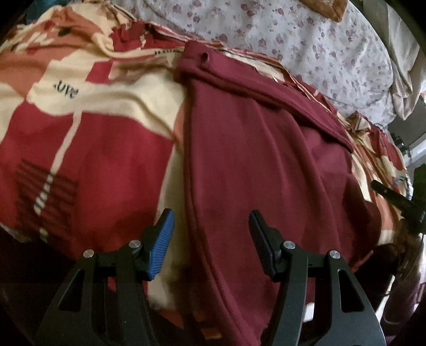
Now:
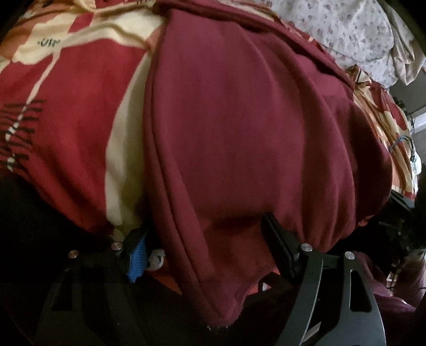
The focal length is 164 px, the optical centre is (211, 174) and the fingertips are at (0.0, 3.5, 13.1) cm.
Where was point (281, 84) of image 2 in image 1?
[289, 175]
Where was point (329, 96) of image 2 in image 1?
[330, 172]
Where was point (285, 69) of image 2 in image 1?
[293, 157]
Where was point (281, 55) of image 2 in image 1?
[291, 139]
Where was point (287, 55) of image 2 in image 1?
[296, 137]
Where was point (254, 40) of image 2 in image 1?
[268, 121]
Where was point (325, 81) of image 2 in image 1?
[328, 152]
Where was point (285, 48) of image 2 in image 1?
[295, 129]
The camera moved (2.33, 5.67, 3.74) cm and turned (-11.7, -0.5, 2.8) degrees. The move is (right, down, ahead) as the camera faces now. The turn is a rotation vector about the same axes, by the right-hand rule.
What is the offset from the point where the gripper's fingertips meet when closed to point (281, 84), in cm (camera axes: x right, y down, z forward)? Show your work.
Match in image 1: (289, 175)
Lens distortion: too large to triangulate
Estimated depth ≈ 13.6 cm
Right of the camera ≈ 7.0 cm
Down from the camera ≈ -9.1 cm
Offset = (right, down, depth) - fingertips = (7.0, -9.1, 13.6) - (0.0, 3.5, 13.1) = (7.0, -12.6, 0.5) cm
Would the fingertips close on that exact spot? no
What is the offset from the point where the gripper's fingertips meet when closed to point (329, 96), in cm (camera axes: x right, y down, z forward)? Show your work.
Match in image 1: (330, 172)
Lens distortion: too large to triangulate
Estimated depth ≈ 17.2 cm
Right of the camera ≈ 17.1 cm
Down from the camera ≈ -11.4 cm
Offset = (right, down, depth) - fingertips = (17.1, -11.4, 17.2) - (0.0, 3.5, 13.1) = (17.1, -14.9, 4.1) cm
Would the fingertips close on that exact spot? no
